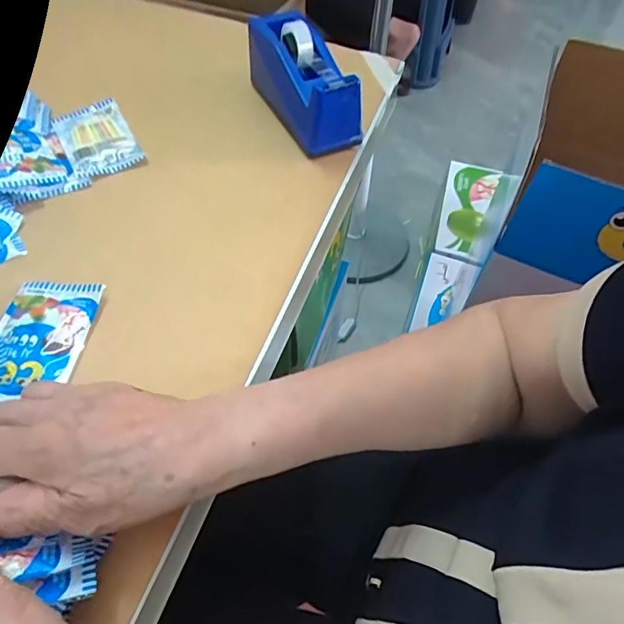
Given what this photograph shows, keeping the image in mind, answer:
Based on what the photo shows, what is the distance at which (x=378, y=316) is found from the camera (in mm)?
1119

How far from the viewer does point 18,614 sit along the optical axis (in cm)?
18.8

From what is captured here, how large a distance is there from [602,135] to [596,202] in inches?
8.09

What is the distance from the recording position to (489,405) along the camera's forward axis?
0.317 meters

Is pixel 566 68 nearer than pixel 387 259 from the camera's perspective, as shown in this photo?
Yes

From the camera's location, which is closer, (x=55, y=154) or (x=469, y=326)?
(x=469, y=326)

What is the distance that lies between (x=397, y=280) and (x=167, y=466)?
3.301 feet

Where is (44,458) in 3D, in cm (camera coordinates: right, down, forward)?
(-12.4, 6.8, 22.3)

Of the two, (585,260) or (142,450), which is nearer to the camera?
(142,450)

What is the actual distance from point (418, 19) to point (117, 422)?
173.5 cm

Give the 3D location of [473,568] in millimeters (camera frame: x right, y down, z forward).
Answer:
(94, 149, 279)

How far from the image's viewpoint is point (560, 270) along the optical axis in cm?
45.5

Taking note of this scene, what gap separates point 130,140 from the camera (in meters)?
0.465

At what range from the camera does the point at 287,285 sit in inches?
17.30

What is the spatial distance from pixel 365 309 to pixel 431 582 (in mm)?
845

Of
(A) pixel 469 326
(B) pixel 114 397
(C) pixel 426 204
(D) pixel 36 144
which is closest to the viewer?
(B) pixel 114 397

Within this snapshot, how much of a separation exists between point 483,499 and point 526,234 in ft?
0.810

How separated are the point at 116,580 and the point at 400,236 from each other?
1.096 m

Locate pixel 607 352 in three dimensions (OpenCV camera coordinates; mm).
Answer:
(155, 21, 252)

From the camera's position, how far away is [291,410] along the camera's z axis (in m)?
0.258

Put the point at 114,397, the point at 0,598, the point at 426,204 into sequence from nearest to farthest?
the point at 0,598
the point at 114,397
the point at 426,204

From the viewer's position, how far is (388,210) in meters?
1.275

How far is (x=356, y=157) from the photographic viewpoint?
474 mm
